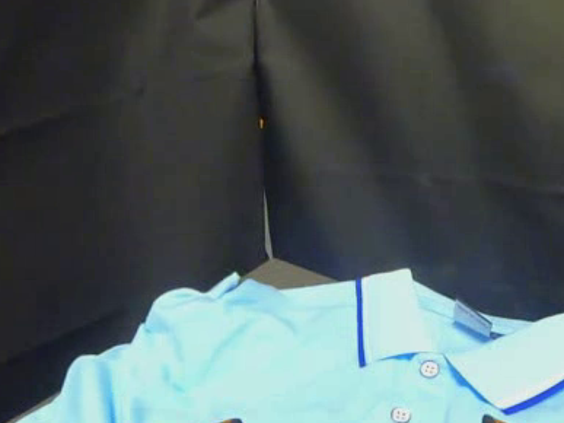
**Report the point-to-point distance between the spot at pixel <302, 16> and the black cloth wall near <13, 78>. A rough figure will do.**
46 centimeters.

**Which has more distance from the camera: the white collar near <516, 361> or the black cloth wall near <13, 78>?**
The black cloth wall.

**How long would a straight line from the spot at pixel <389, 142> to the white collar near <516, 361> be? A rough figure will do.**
57 centimeters.

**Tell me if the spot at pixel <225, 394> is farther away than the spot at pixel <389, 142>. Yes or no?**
No.

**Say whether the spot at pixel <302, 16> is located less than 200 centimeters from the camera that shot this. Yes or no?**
Yes.

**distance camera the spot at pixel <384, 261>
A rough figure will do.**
82 centimeters.

